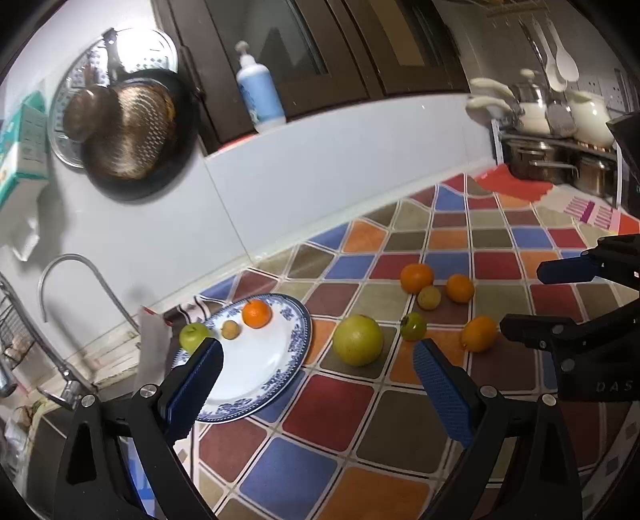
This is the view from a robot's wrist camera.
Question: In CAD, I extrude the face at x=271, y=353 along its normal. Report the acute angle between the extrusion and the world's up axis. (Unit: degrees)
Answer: ~6°.

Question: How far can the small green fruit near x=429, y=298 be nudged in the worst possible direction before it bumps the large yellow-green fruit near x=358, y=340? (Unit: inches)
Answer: ~2.5 inches.

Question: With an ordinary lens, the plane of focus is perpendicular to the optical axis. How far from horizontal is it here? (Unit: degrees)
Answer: ~63°.

